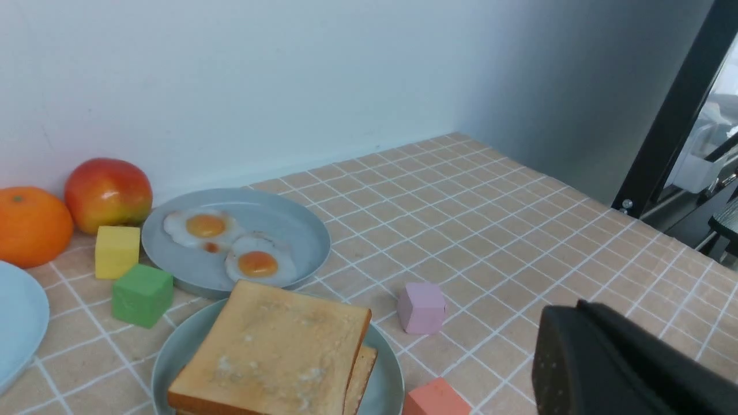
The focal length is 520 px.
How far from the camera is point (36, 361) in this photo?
0.385 meters

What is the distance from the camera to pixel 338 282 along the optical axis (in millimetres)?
544

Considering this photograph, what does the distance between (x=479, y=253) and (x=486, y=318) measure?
0.375 feet

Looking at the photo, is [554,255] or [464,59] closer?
[554,255]

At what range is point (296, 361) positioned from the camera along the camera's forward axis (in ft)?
1.223

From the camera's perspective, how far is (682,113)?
71.6 centimetres

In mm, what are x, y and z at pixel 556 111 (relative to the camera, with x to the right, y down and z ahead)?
(439, -245, 1246)

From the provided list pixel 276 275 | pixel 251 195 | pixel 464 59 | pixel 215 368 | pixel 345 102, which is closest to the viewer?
pixel 215 368

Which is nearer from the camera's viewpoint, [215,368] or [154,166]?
[215,368]

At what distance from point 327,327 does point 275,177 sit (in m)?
0.350

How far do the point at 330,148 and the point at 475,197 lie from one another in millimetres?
225

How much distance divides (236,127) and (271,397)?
378mm

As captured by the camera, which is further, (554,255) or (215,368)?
(554,255)

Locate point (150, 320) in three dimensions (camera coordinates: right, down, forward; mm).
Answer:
(-183, 88, 432)

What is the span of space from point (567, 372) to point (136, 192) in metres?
0.493

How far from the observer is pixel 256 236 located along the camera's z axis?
0.571 m

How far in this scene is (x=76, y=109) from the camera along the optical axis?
19.50 inches

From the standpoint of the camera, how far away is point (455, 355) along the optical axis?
0.485m

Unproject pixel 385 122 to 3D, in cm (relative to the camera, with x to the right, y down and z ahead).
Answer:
(2.1, -14.6, 82.5)

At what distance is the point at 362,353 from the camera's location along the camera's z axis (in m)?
0.421

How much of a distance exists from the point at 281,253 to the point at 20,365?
25.2 cm

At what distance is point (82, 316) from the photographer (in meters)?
0.430

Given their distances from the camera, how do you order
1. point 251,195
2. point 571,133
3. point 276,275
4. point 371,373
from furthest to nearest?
point 571,133 → point 251,195 → point 276,275 → point 371,373
